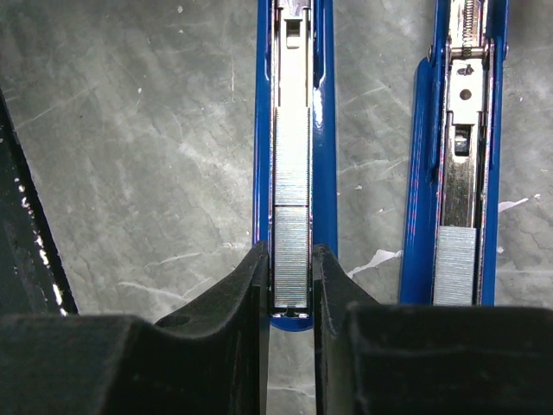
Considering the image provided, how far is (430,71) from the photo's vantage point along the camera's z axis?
0.458 feet

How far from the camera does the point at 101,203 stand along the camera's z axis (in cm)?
20.2

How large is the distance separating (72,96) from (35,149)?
37 mm

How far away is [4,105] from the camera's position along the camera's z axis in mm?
225

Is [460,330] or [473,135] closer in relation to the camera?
[460,330]

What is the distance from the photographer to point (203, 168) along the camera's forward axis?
183 mm

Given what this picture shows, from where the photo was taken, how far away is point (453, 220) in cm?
12.1

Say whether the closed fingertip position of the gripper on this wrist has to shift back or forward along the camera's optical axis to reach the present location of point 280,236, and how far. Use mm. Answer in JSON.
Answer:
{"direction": "back", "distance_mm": 18}

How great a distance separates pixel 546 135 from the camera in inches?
5.30

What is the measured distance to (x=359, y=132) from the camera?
0.158m

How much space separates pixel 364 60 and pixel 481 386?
0.152 metres

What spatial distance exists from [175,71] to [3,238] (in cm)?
13.7

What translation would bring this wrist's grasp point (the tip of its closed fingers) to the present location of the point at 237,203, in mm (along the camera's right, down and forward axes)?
(-26, -20, 28)

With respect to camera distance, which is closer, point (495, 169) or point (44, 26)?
point (495, 169)

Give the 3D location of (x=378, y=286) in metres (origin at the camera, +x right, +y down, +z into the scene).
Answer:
(0.043, 0.033, 0.155)

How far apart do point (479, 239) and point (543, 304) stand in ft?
0.154

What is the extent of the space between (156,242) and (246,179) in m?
0.057

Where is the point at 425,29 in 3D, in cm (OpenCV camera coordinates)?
(6.2, -7.4, 15.0)

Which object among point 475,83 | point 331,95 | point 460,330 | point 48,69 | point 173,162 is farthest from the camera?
point 48,69

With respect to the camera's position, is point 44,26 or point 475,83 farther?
point 44,26

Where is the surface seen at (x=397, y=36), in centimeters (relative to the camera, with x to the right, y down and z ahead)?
(5.1, -7.2, 15.3)

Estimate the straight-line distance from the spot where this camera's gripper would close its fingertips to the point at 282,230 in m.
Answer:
0.021

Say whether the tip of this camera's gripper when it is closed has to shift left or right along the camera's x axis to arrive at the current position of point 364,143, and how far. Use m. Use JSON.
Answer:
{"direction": "right", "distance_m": 0.030}

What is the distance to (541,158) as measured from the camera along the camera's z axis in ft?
0.443

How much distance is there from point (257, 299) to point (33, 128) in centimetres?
19.2

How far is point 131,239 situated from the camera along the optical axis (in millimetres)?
196

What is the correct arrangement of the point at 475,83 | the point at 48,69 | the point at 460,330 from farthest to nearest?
the point at 48,69
the point at 475,83
the point at 460,330
